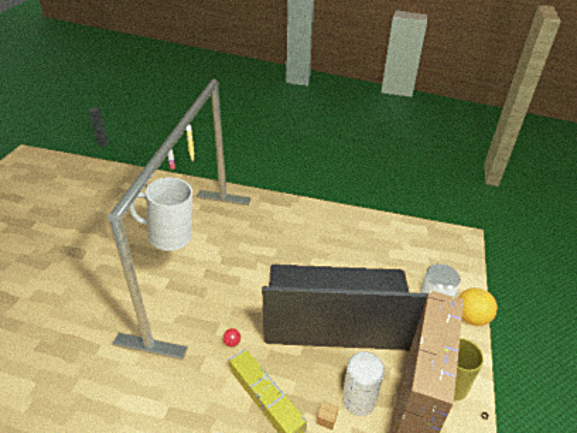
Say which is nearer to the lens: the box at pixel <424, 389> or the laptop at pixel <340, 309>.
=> The box
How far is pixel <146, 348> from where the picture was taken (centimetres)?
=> Around 101.6 centimetres
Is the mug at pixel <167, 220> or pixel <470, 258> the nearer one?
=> The mug at pixel <167, 220>
